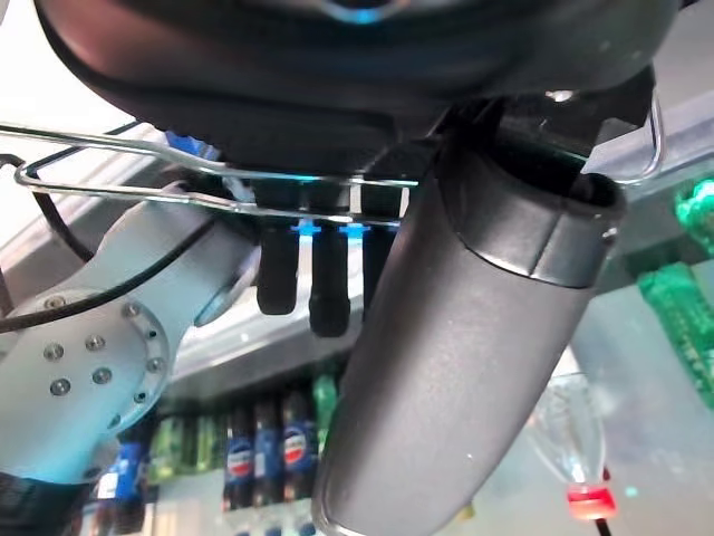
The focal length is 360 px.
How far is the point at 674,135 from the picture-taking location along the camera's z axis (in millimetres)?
291

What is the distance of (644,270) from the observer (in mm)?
469

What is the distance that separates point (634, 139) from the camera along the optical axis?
29.6 cm

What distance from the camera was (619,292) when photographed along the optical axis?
1.673 ft

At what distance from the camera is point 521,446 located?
0.507 metres

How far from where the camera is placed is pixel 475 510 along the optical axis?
19.68 inches

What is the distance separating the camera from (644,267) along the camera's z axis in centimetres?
46.2

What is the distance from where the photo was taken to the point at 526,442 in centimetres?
50.6
